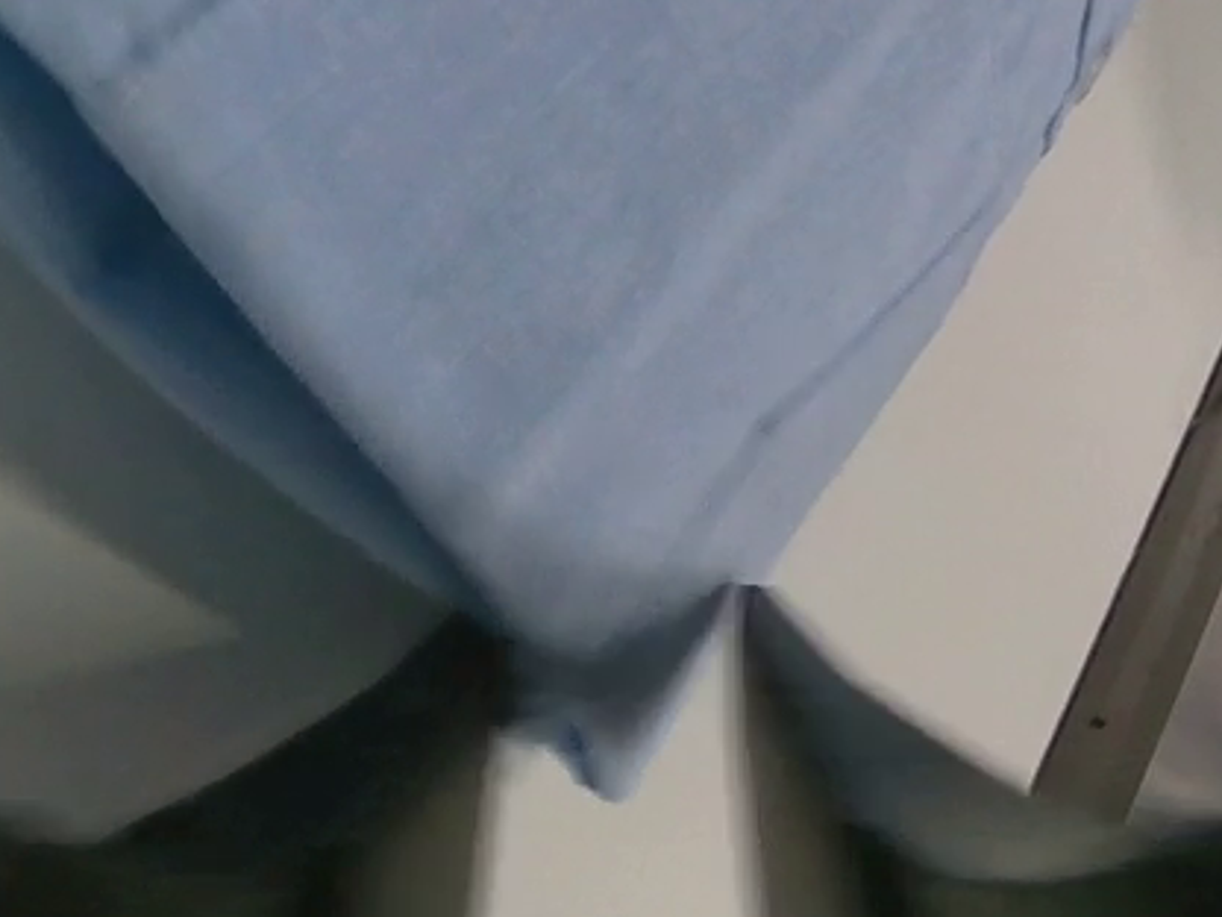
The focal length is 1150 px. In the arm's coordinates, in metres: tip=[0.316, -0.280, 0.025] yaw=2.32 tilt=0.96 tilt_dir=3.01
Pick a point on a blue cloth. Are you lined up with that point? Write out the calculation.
Blue cloth: at (530, 142)
Where the gripper would land if it went straight down: (616, 596)
Offset right in the image ~ -0.021 m
Offset up in the image ~ 0.058 m
Image right, in the arm's axes = (cos(yaw), sin(yaw)) = (cos(2.32), sin(2.32)) = (-0.681, 0.732)
Image up, in the arm's axes = (-sin(yaw), cos(yaw)) = (-0.732, -0.681)
Move = offset right * image right + offset up * image up = -0.021 * (-0.681, 0.732) + 0.058 * (-0.732, -0.681) = (-0.028, -0.055) m
New position = tip + move = (0.316, -0.280) + (-0.028, -0.055) = (0.288, -0.335) m
Distance to move = sqrt((-0.028)**2 + (-0.055)**2) = 0.062 m
Lined up (within 0.02 m)? 0.062 >= 0.02, so no
